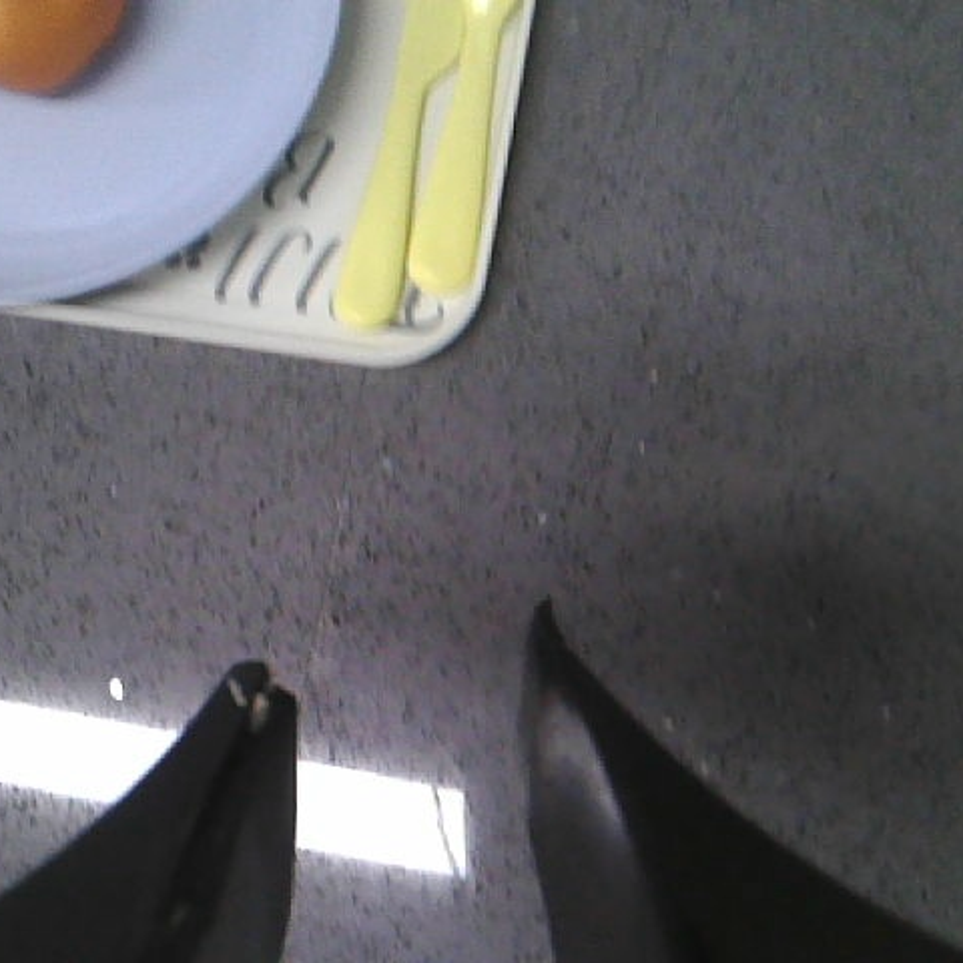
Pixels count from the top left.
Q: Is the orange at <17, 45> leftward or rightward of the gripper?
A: left
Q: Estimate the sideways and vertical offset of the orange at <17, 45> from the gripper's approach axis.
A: 12.1 centimetres to the left, 8.3 centimetres up
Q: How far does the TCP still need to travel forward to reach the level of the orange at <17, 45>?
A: about 24.3 centimetres
